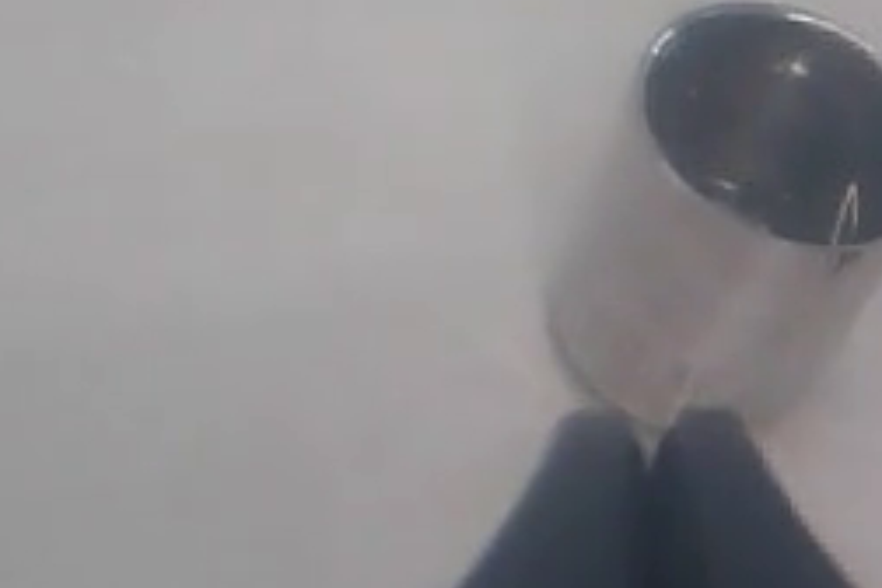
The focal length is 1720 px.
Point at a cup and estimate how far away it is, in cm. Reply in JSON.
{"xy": [775, 162], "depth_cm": 38.2}
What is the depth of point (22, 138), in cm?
41.3
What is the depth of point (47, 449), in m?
0.358
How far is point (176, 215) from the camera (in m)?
0.408
